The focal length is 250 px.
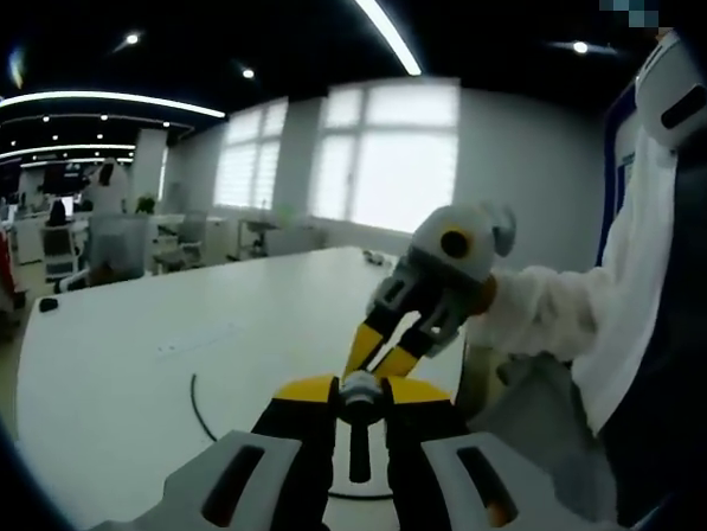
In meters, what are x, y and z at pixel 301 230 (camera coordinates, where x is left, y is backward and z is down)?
(0.397, -1.865, -0.265)

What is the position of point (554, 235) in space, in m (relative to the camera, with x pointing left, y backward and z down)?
(-1.836, -1.731, -0.271)

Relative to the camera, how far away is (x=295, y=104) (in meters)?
2.82

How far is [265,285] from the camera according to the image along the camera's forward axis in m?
1.02

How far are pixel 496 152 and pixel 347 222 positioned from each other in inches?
68.47

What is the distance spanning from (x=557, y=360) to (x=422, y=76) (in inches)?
112.64

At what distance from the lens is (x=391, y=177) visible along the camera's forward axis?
2435 millimetres

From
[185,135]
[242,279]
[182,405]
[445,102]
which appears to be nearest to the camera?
[182,405]

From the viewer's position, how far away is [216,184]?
12.363ft

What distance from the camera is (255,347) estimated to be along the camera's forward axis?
56.9 centimetres

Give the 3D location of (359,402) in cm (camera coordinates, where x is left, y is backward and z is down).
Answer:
(-0.2, -9.3, 5.7)

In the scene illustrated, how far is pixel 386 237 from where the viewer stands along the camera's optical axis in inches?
101.12

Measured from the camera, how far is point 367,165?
252.9 cm

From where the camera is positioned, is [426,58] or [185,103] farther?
[185,103]

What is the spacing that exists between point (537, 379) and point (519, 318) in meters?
0.10

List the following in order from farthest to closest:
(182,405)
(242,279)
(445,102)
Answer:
(445,102)
(242,279)
(182,405)

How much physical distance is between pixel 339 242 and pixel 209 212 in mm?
2818

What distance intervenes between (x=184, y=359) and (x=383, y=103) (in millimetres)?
2813

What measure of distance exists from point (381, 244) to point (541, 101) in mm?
2334

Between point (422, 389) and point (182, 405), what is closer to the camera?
point (422, 389)

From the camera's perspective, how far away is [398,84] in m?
2.19

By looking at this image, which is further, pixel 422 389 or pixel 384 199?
pixel 384 199

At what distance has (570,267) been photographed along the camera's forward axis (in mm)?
1679
